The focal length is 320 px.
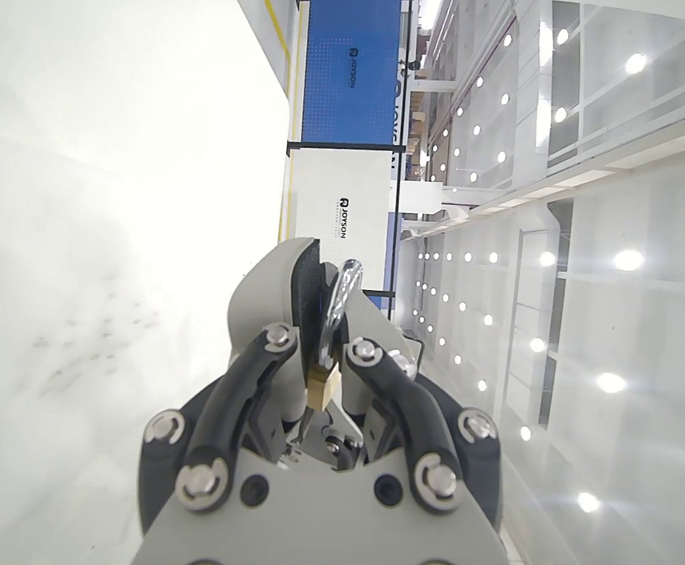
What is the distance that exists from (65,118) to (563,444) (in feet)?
25.22

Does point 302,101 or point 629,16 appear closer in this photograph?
point 302,101

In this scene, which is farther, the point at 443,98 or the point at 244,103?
the point at 443,98

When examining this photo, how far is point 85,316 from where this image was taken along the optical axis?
0.624 ft

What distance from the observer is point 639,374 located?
15.439 ft

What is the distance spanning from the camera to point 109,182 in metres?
0.20

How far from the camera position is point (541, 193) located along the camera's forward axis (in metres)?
6.87

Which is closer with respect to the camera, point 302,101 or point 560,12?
point 302,101

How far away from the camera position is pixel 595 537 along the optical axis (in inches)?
190.23

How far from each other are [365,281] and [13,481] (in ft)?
9.68

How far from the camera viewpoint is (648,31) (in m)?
4.21

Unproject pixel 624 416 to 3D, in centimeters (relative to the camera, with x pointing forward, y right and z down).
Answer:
(482.0, 436.2, 207.9)

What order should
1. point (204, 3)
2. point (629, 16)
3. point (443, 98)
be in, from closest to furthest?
point (204, 3), point (629, 16), point (443, 98)

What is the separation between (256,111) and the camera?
0.44m

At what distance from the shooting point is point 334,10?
2.71 meters

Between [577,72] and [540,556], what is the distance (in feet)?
30.20

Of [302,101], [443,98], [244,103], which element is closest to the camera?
[244,103]

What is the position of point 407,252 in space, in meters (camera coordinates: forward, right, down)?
(9.103, 1.866, -0.870)

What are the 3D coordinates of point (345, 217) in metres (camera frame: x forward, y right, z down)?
(2.993, 0.032, -0.620)

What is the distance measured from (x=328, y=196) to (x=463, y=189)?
6248 millimetres

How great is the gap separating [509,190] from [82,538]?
28.764ft

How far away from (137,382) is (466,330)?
9086 mm

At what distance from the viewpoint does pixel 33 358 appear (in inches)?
6.22
